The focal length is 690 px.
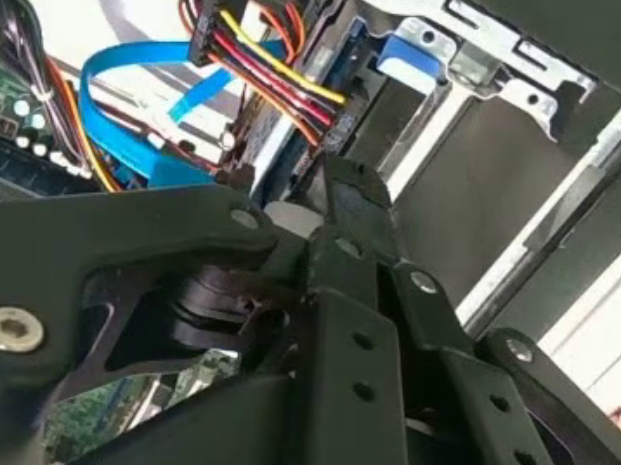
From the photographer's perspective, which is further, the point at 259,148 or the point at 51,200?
the point at 259,148

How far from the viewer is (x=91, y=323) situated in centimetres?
9.8

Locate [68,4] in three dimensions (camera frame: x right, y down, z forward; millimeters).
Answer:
(-120, -113, 338)

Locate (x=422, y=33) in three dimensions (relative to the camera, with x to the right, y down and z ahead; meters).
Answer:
(0.030, -0.054, 0.188)

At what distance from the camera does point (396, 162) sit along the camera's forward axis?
0.213 metres

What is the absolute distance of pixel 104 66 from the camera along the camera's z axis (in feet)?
0.678

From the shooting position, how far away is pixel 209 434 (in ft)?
0.256

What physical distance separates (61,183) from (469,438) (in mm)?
304

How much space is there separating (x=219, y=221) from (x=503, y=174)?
0.600ft

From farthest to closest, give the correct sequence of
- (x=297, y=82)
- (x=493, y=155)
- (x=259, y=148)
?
(x=493, y=155), (x=259, y=148), (x=297, y=82)

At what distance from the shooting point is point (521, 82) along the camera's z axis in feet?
0.636

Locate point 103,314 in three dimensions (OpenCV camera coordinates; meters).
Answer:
(-0.030, 0.012, 0.098)

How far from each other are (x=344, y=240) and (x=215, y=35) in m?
0.086

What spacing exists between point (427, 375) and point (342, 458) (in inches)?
1.62

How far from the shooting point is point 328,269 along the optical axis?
123mm

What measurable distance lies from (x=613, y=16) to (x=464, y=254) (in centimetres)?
12.4

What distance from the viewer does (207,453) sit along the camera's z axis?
0.075m

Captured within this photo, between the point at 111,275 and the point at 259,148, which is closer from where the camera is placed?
the point at 111,275

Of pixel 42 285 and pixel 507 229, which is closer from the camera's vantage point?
pixel 42 285

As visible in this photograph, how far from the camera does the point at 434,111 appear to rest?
203mm

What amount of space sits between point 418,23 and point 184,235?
0.109 meters

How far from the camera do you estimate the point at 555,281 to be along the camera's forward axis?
0.209 meters

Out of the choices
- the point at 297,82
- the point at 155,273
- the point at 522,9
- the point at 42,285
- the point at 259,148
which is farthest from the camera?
the point at 259,148
